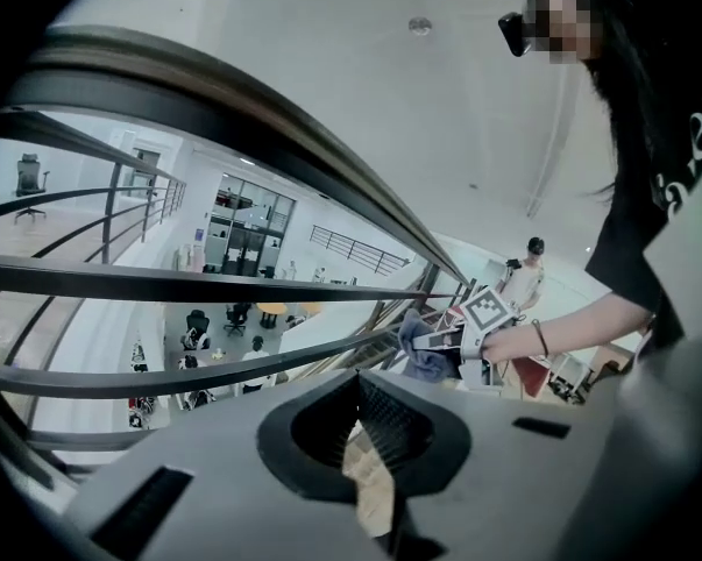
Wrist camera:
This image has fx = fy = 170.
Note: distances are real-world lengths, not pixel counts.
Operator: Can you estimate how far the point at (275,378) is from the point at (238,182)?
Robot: Roughly 8.13 metres.
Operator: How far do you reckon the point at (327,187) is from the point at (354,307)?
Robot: My estimate is 3.35 metres.
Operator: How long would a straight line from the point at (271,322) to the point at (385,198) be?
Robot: It comes to 6.83 metres.
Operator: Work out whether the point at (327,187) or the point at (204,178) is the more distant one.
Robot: That's the point at (204,178).
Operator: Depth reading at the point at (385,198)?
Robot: Somewhere near 0.35 metres.
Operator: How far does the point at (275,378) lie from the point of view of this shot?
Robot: 2.71 metres.
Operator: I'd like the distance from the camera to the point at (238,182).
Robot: Its depth is about 6.55 metres.
